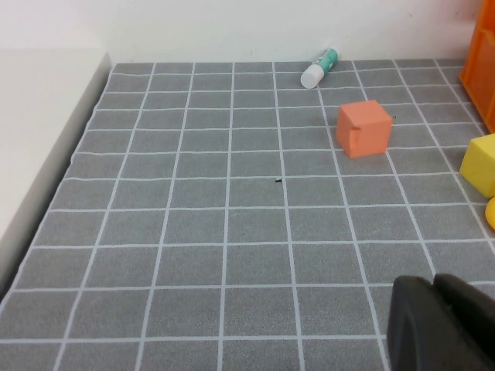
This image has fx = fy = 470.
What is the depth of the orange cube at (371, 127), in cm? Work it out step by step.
True size ~ 5.1 cm
Edges: (336, 132), (391, 125)
Size in pixels = sqrt((391 - 336)**2 + (132 - 125)**2) = 55 px
Distance = focal length * true size / size in pixels = 470 * 5.1 / 55 = 43.6 cm
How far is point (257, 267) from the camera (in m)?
0.338
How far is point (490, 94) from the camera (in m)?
0.450
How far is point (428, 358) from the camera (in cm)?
7.6
